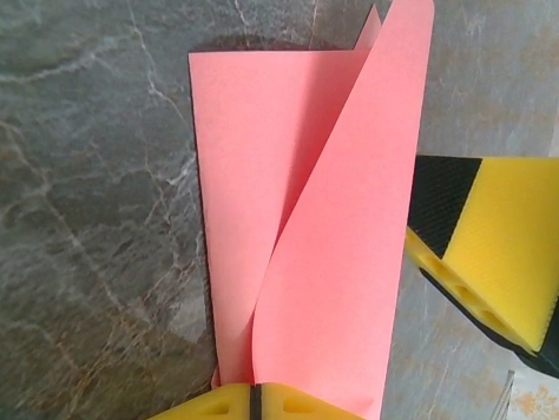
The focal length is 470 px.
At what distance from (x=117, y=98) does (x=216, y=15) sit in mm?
24

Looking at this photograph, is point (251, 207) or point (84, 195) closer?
point (84, 195)

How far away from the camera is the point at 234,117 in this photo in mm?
80

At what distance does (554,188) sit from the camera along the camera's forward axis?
0.132m

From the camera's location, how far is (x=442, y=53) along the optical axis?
17.1 centimetres

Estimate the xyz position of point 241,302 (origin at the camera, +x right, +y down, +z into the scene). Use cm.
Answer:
(-0.7, 1.8, 8.8)

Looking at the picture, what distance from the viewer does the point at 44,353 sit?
58 mm

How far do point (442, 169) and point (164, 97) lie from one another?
8.4 centimetres

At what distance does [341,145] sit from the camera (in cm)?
10.1

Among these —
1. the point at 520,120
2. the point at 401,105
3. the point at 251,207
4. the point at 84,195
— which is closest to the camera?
the point at 84,195

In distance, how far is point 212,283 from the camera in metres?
0.084

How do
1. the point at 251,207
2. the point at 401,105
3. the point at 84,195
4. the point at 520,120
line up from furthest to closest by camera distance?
the point at 520,120, the point at 401,105, the point at 251,207, the point at 84,195

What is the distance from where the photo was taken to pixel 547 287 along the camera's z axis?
13.1 cm

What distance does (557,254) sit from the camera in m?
0.131

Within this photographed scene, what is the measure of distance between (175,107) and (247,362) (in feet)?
0.168

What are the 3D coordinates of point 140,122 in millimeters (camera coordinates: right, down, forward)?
(-20, -13, 66)

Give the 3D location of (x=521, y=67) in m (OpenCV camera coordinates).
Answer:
(0.147, -0.086, 0.297)

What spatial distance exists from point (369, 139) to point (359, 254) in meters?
0.026

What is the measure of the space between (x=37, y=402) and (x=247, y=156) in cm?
5.1

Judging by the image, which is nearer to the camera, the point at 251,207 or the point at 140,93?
the point at 140,93

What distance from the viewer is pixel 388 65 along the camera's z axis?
0.352ft

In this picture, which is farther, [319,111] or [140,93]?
[319,111]

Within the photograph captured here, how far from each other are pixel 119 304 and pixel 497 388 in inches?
20.27
